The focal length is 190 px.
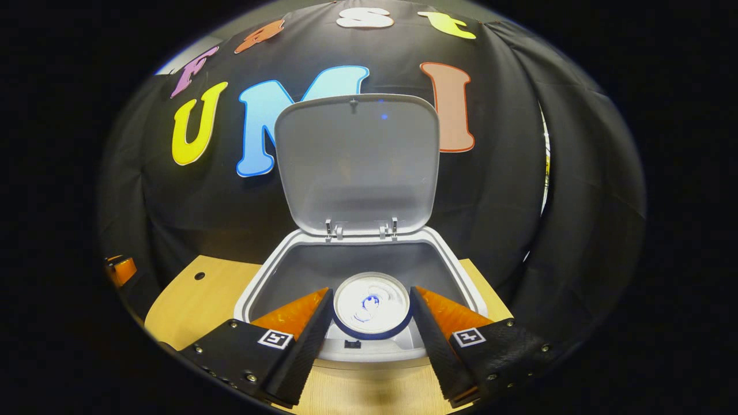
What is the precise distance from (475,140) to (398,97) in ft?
1.24

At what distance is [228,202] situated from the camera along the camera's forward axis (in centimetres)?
42.9

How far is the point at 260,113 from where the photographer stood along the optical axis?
1.090 ft

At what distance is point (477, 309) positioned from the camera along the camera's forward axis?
10.6 centimetres

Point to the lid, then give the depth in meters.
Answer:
(354, 164), 0.205 meters

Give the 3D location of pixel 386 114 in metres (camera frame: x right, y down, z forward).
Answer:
(0.018, -0.120, 0.171)

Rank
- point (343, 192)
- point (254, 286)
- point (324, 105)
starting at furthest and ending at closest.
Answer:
point (343, 192) → point (324, 105) → point (254, 286)

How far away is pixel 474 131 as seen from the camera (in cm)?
40.2

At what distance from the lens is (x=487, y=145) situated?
422 millimetres

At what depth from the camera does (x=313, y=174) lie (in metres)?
0.21

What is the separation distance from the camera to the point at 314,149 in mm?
193

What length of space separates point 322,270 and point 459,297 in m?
0.21

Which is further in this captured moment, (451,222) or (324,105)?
(451,222)

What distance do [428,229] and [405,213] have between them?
4.3 centimetres

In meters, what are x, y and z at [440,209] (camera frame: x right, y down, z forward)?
(0.203, -0.012, 0.501)

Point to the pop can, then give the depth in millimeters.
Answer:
(372,305), 122 millimeters

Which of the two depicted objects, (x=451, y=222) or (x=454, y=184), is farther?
(x=451, y=222)

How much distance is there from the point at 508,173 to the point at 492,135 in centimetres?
13.9

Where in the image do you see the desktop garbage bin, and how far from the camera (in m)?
(262,276), 0.158 m

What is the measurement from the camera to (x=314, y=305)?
0.381ft
